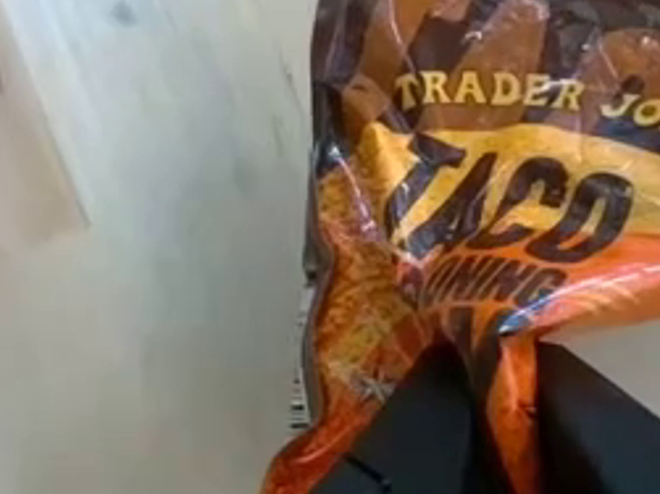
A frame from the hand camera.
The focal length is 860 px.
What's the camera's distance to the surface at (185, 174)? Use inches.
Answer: 6.1 inches
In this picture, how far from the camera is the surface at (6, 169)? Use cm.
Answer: 15.5 centimetres
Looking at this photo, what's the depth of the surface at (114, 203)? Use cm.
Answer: 15.4 centimetres
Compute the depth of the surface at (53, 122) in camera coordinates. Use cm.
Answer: 15.6 centimetres
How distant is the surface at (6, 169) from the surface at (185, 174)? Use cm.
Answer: 3.0 centimetres
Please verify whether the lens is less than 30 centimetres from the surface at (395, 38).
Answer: Yes
